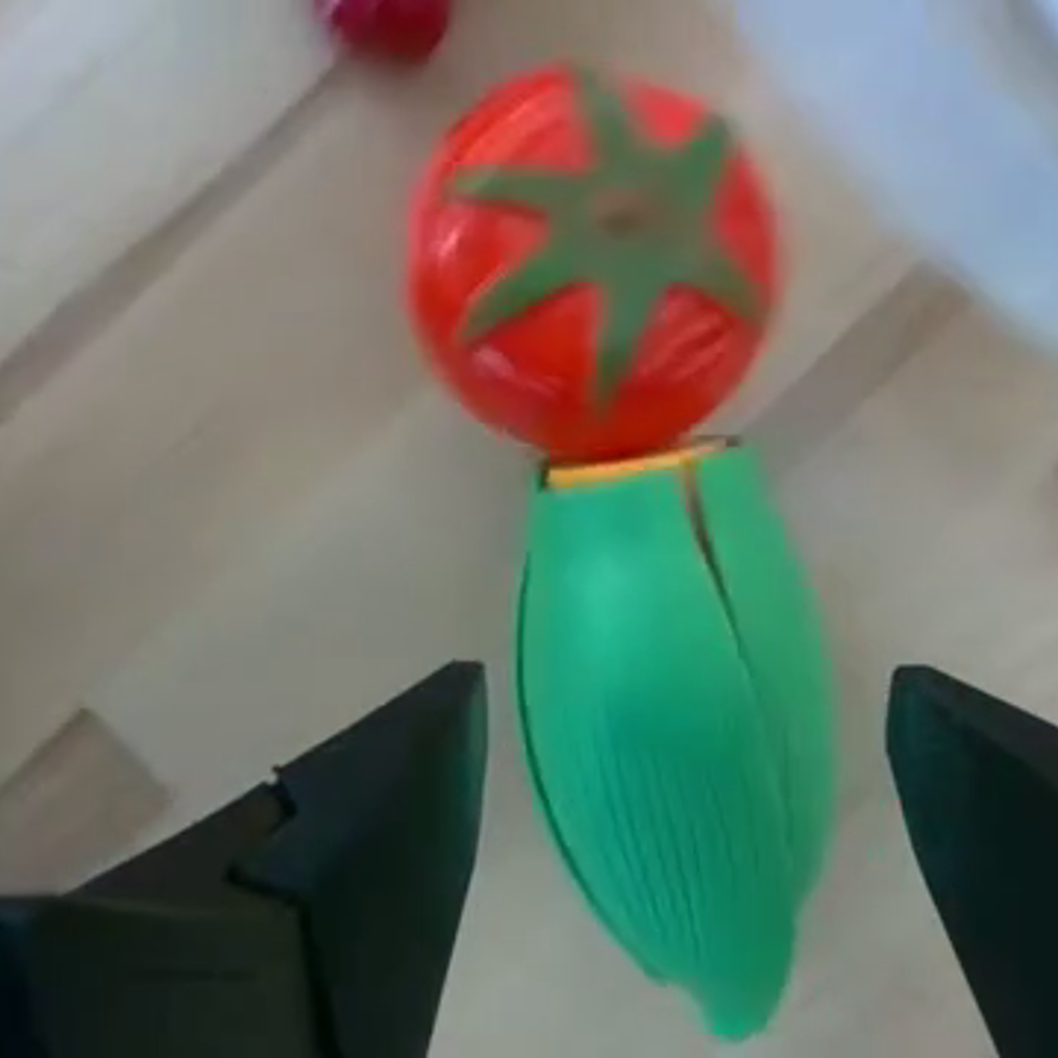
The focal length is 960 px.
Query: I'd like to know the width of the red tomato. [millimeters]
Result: 51 mm
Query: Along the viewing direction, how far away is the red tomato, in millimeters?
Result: 119 mm
